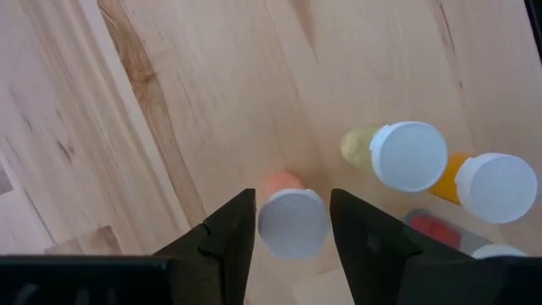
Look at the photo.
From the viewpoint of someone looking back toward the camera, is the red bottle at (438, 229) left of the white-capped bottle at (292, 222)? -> yes
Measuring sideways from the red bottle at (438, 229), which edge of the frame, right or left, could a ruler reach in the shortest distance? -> right
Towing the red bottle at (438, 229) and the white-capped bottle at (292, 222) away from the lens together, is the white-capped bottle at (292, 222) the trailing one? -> yes
